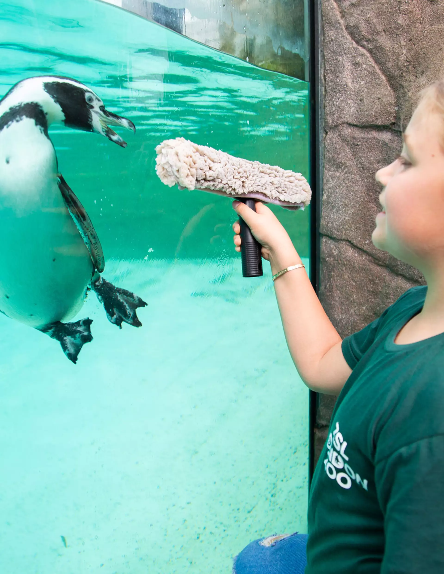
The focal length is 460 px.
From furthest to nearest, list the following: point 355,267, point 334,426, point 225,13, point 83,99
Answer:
point 355,267 → point 225,13 → point 83,99 → point 334,426

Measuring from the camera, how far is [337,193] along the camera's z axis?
59.2 inches

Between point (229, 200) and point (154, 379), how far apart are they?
0.55 meters

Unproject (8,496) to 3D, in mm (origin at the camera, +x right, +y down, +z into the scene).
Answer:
(-512, 504, 1111)

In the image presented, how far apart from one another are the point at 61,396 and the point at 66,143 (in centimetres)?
59

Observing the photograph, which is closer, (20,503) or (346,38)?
(20,503)

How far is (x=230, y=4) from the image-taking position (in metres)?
1.24

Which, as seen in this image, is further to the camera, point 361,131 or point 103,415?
point 361,131

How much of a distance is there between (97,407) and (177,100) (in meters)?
0.81

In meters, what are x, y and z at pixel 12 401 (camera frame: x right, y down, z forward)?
(-0.49, 0.26, 1.07)

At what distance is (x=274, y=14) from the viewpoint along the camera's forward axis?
134 cm

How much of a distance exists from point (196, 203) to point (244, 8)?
1.81ft

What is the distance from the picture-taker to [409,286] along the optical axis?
1.37 meters

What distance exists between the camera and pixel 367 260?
147cm

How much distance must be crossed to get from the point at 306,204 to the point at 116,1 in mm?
633

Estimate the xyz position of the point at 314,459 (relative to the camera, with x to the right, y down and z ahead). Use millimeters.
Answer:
(338, 630, 1692)

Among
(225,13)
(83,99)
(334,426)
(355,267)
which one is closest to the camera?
(334,426)

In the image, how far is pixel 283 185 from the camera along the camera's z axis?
1.08 metres

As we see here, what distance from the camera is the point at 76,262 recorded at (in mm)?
1095

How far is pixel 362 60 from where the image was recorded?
1364mm

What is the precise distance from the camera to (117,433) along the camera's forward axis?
1.23 metres

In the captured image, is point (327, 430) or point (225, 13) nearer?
point (225, 13)

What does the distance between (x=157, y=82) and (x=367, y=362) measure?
0.83 metres
